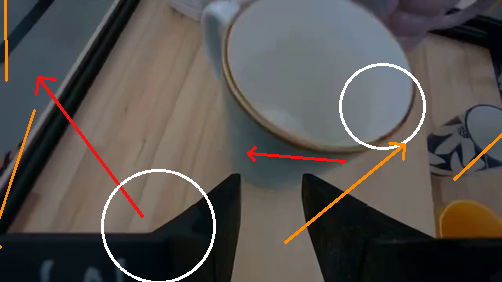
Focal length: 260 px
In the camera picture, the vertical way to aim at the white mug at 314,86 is up.
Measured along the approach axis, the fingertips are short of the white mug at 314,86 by 0.02 m.
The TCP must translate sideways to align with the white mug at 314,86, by 0.02 m to the right.
